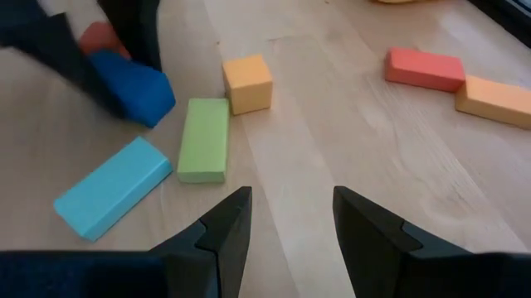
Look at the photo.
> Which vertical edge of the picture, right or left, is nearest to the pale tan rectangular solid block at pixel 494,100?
Right.
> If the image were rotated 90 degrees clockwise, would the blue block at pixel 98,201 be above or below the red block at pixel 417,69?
Above.
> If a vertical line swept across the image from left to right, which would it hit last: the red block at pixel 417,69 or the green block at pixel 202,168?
The red block.
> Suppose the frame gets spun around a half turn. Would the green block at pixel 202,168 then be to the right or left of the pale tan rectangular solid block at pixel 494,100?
Right.
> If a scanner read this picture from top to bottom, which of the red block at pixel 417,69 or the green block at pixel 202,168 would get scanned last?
The green block.
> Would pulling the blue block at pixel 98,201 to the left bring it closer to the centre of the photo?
No.
